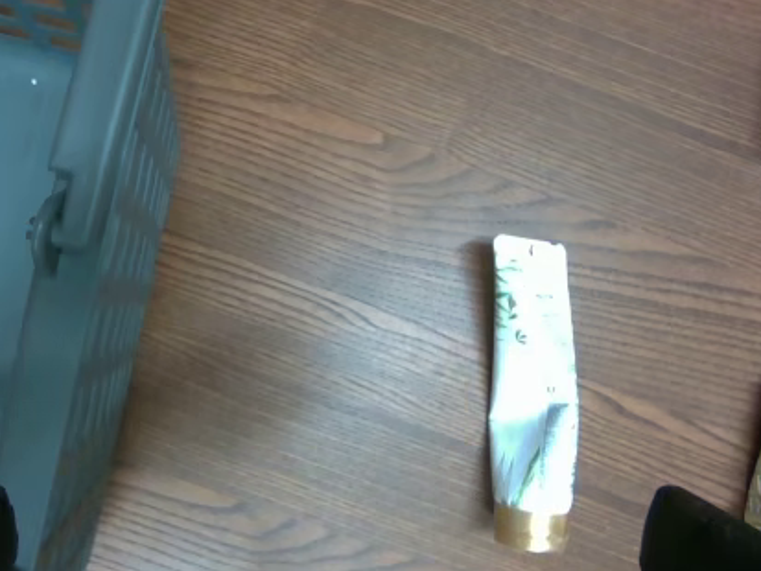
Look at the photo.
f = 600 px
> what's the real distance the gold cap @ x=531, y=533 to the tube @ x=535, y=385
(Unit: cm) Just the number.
9.6
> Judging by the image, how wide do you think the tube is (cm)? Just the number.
5.5
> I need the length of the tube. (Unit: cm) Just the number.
21.1
